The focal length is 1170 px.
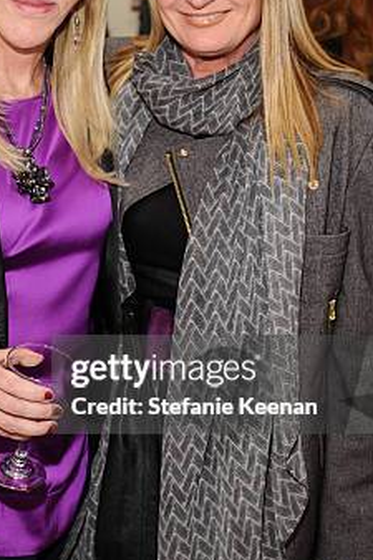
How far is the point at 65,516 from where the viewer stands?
76.3 inches

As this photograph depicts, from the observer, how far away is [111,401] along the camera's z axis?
197 centimetres

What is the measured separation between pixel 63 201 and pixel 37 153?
88 millimetres

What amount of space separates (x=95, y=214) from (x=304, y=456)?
0.52 metres

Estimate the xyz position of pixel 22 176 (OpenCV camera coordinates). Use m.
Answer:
(-0.25, -0.16, 1.75)

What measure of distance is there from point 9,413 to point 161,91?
68 cm

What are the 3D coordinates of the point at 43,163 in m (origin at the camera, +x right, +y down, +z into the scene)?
(-0.22, -0.18, 1.81)

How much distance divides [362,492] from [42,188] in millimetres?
730

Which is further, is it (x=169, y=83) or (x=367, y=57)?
(x=367, y=57)

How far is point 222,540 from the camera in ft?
6.39

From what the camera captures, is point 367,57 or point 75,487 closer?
point 75,487

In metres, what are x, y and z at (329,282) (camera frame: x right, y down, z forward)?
(0.23, 0.00, 1.89)

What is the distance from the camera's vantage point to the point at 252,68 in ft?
6.31

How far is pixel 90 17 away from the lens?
198cm

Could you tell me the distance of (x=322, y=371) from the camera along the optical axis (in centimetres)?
194

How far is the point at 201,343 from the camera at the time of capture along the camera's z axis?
190 centimetres

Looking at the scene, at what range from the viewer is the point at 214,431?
1.96 meters

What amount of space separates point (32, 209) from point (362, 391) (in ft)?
2.10

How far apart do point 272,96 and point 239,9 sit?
0.53 ft

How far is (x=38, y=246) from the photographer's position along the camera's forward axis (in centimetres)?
175
